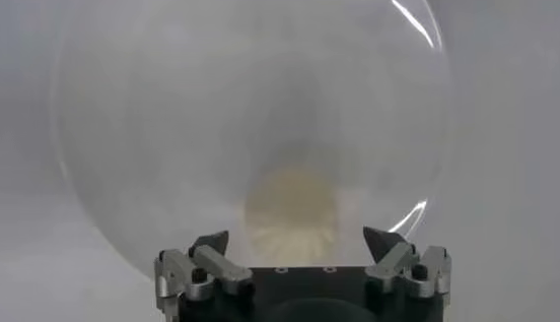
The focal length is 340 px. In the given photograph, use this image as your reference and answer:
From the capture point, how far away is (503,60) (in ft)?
1.064

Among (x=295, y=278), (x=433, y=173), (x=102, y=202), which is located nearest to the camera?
(x=295, y=278)

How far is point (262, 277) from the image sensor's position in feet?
0.522

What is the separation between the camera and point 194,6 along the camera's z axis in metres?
0.251

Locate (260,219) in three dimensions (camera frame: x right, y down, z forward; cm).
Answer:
(-1.6, 4.9, 27.8)

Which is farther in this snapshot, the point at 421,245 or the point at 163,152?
the point at 421,245

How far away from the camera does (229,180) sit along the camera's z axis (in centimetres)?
26.9

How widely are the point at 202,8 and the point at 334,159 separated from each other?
0.160 metres

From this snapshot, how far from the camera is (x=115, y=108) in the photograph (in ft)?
0.791

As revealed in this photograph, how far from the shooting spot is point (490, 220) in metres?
0.337

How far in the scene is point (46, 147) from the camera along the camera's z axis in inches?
9.55

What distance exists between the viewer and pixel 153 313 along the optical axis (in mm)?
268

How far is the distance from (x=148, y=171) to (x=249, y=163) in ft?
0.252

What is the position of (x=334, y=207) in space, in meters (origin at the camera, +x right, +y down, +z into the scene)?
(0.047, 0.041, 0.292)

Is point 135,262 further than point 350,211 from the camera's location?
No

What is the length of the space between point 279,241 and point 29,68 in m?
0.227

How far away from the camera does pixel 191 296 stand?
14.3 cm

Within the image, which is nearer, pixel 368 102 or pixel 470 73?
pixel 368 102

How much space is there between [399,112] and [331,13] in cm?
10.2

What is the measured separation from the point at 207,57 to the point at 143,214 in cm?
12.9

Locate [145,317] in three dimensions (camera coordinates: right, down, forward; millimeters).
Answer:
(-107, 125, 267)

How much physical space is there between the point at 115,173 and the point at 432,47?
274 mm

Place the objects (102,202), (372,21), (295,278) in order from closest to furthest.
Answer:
(295,278), (102,202), (372,21)
